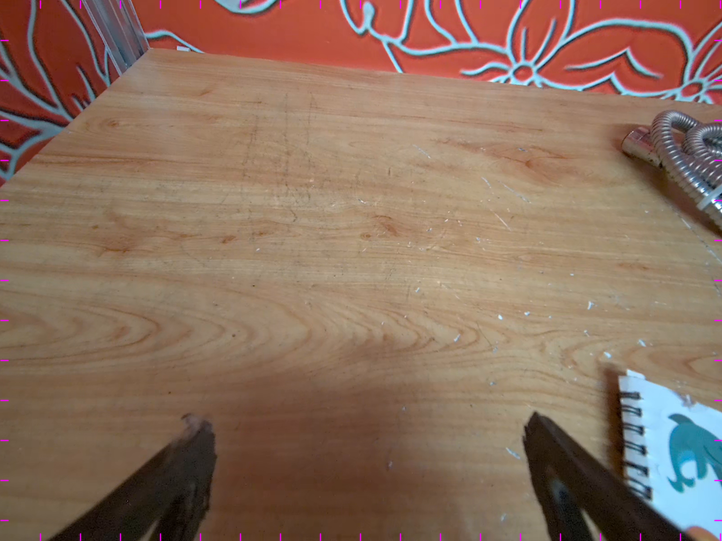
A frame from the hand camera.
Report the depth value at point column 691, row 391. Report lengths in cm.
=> That's 17.0 centimeters.
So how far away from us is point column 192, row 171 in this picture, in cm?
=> It's roughly 24.7 centimeters from the lens.
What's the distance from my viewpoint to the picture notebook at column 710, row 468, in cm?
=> Close to 14.2 centimeters.
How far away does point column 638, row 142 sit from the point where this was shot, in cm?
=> 28.3 centimeters or so.
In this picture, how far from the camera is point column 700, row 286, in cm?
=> The camera is 21.2 centimeters from point column 700, row 286.
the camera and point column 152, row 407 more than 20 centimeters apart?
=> No.
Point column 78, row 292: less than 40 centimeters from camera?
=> Yes.
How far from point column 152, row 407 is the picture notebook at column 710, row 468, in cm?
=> They're about 26.4 centimeters apart.
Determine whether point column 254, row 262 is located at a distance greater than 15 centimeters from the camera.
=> Yes.
